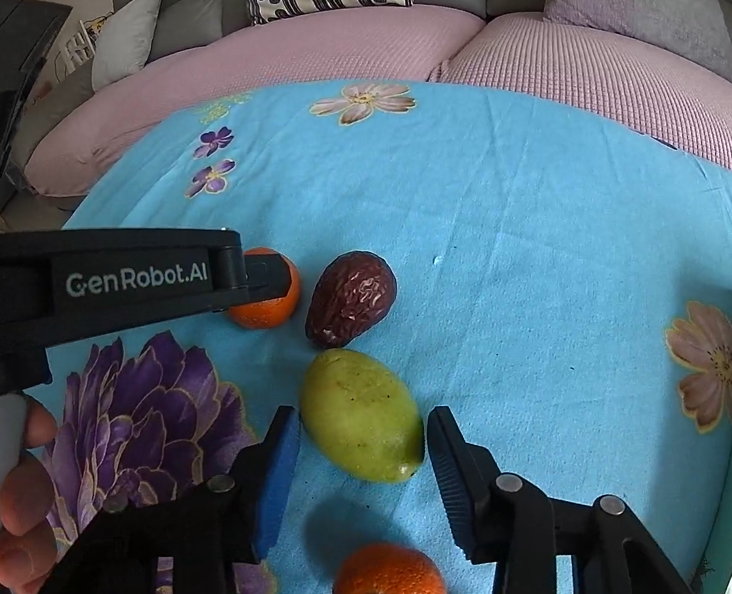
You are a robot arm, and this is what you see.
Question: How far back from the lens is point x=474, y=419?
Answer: ~12.5 cm.

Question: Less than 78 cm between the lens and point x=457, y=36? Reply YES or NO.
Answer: YES.

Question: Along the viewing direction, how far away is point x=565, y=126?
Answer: ~21.8 cm.

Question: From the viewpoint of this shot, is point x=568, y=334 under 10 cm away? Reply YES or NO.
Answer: NO.

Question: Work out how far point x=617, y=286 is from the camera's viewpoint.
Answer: ~14.3 cm.

